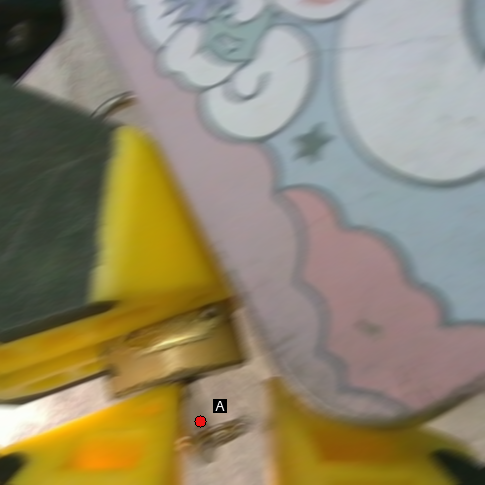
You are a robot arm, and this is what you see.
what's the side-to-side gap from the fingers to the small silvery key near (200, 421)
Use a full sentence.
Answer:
The TCP must translate sideways to align with the small silvery key near (200, 421), by 0.6 cm to the left.
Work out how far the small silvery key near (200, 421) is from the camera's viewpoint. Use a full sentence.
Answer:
From where the picture was taken, the small silvery key near (200, 421) is about 8.9 cm away.
